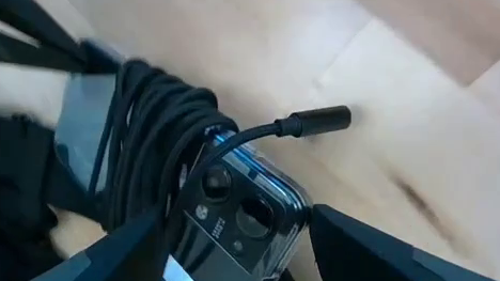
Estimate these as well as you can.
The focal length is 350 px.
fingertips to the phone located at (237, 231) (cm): 0.8
